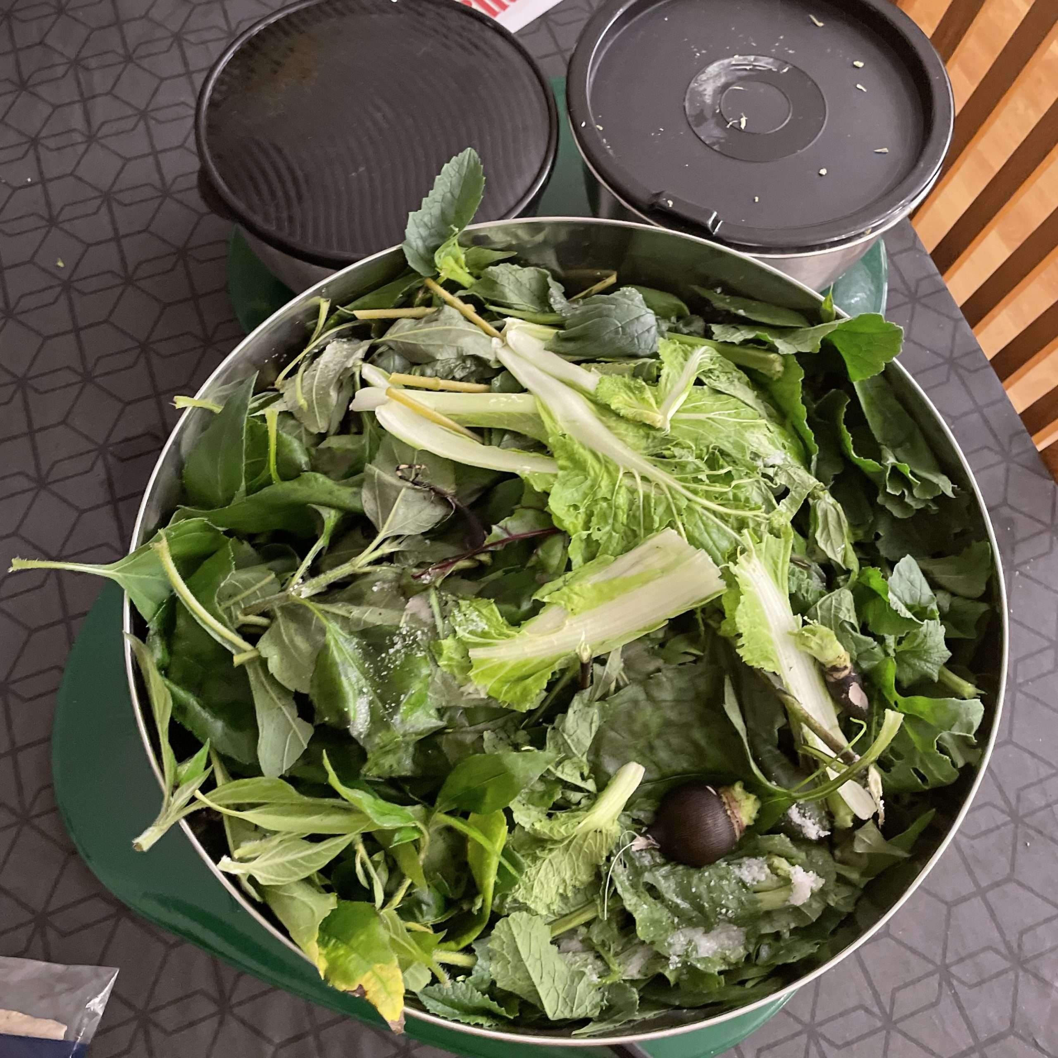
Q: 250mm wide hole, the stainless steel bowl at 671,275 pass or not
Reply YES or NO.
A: NO
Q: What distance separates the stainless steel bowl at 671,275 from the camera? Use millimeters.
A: 602mm
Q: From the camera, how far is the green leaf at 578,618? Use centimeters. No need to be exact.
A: 51cm
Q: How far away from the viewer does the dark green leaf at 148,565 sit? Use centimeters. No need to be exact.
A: 51cm
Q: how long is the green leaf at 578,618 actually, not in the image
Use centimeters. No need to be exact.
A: 11cm
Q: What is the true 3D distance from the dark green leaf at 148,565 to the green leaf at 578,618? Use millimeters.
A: 171mm
